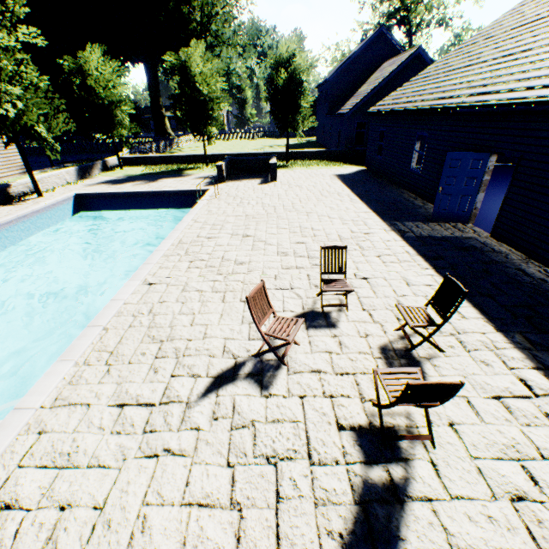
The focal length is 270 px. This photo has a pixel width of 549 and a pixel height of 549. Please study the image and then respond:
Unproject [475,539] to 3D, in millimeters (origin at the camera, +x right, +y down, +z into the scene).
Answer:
(1788, 2352, 2439)

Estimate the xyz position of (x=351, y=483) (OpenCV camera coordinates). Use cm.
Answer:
(79, 216, 284)

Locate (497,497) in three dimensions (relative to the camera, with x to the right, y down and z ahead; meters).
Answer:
(2.20, 2.19, 2.70)

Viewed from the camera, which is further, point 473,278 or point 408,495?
point 473,278

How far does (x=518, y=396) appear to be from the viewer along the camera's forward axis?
3637 millimetres

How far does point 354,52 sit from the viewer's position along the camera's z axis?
1155 inches

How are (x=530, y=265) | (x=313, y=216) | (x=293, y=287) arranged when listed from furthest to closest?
(x=313, y=216), (x=530, y=265), (x=293, y=287)

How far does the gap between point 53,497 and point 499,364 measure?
5.84 meters

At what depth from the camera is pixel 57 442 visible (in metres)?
3.30

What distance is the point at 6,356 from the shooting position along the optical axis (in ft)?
22.7

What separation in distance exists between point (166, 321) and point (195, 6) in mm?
39582

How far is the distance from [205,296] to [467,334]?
16.3ft

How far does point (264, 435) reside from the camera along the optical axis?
10.8 feet

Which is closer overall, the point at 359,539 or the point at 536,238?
the point at 359,539

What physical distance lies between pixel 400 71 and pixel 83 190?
991 inches

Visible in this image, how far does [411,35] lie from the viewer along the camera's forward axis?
4088 centimetres

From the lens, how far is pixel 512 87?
24.8 feet

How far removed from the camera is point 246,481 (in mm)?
2881

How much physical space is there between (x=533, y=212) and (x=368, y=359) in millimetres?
6316

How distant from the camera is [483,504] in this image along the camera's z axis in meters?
2.65

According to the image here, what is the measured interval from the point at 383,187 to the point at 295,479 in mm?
14244

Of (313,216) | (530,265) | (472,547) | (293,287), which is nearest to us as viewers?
(472,547)
